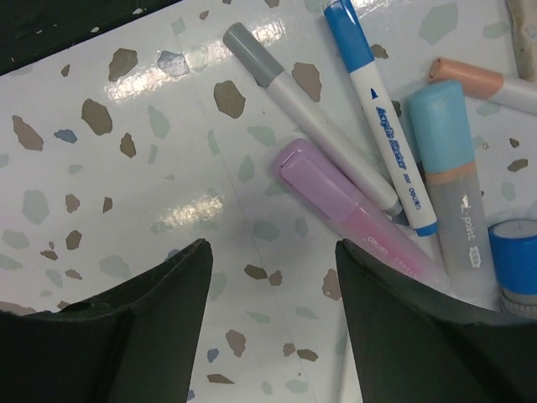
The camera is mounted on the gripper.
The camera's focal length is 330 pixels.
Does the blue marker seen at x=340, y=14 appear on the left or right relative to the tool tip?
Right for the blue marker seen at x=340, y=14.
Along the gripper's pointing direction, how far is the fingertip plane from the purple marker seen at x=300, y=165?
Approx. 4 centimeters.
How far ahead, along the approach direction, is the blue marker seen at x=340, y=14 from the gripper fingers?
The blue marker seen at x=340, y=14: 8 centimeters.
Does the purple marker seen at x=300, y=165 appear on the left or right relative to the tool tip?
Right.
